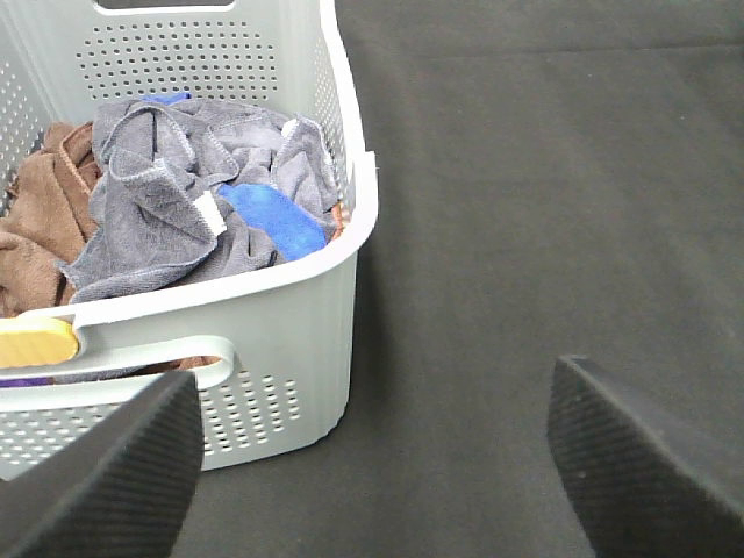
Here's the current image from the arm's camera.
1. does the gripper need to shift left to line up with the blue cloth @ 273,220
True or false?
True.
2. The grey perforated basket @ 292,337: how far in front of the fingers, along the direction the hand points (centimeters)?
Roughly 12.9 centimeters.
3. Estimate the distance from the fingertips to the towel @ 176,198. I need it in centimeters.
Roughly 26.4 centimeters.
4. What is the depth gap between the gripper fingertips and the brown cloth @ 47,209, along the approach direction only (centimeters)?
Roughly 29.4 centimeters.
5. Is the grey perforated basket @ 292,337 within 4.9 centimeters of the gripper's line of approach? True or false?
False.
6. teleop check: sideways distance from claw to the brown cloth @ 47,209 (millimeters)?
Left 223 millimeters.
